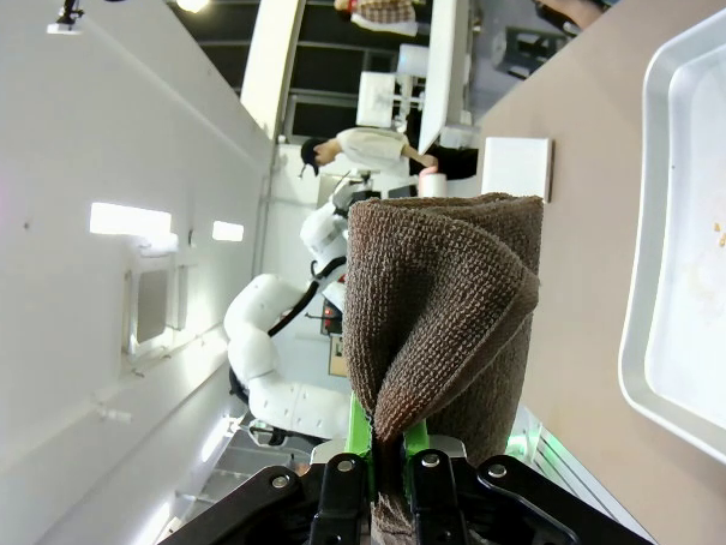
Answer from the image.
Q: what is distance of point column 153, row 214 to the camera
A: Close to 2.83 metres.
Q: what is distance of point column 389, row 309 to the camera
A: Close to 0.12 metres.
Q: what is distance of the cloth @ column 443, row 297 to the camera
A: Close to 0.12 metres.
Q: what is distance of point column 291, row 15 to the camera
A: Close to 5.04 metres.
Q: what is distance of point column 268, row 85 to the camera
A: Close to 5.15 metres.
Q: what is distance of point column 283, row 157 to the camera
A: Close to 5.38 metres.
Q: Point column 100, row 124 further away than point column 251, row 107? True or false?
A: False
